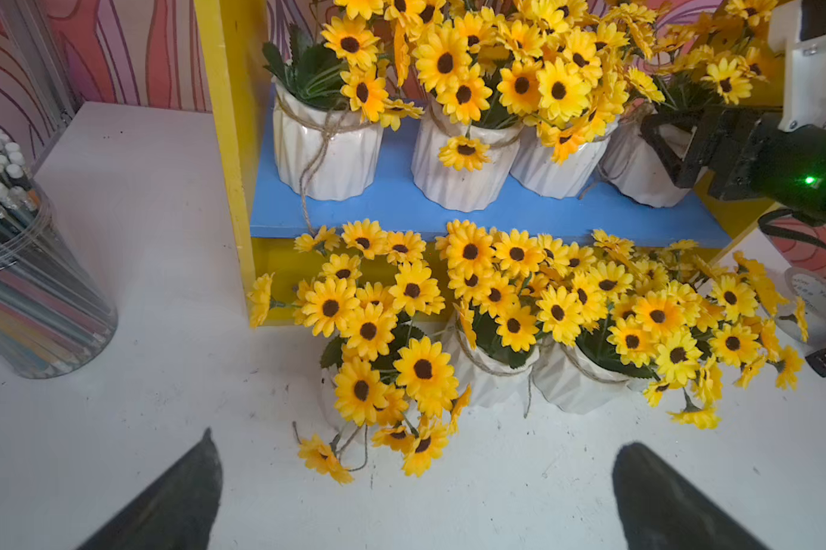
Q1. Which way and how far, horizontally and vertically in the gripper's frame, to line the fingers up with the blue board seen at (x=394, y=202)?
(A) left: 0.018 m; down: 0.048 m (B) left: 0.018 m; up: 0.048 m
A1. (A)

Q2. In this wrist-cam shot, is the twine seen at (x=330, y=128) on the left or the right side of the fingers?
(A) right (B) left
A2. (B)

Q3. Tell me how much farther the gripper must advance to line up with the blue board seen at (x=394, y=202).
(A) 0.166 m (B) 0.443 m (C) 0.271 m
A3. (C)

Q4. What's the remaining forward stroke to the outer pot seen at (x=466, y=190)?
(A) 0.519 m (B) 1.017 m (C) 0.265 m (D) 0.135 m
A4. (C)

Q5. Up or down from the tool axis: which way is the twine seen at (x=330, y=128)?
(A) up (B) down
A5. (A)

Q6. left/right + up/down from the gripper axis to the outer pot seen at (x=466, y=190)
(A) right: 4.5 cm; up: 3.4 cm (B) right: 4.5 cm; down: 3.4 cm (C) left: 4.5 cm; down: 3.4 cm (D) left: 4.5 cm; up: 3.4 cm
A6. (B)

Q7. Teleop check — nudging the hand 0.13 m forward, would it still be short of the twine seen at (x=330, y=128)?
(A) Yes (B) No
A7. (A)

